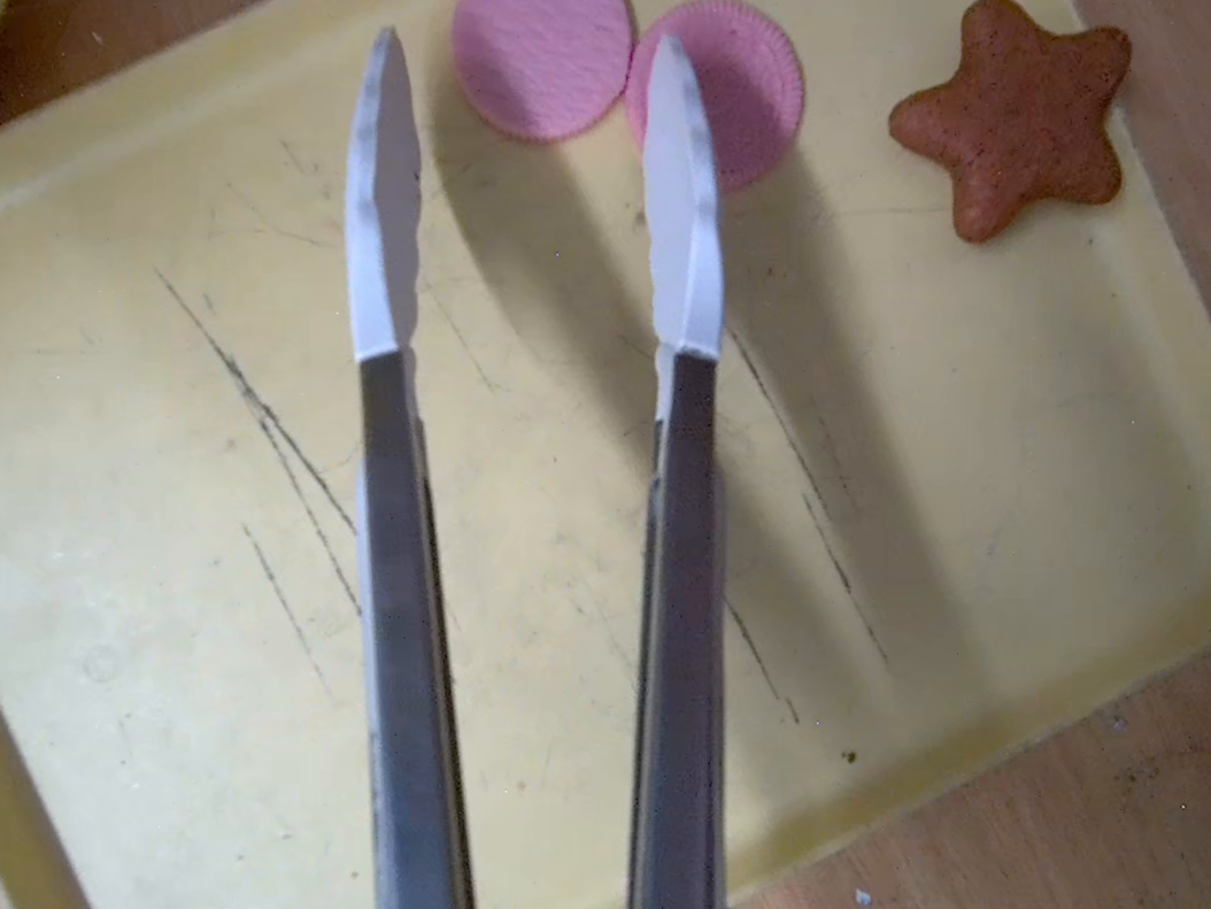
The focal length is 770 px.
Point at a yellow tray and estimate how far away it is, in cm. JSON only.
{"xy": [64, 352], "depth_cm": 18.3}
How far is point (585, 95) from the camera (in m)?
0.186
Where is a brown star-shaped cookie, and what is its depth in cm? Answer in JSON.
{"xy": [1007, 122], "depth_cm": 17.9}
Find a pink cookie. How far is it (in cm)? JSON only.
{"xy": [539, 21], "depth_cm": 18.5}
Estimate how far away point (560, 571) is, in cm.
18.7
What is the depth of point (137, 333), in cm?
18.4
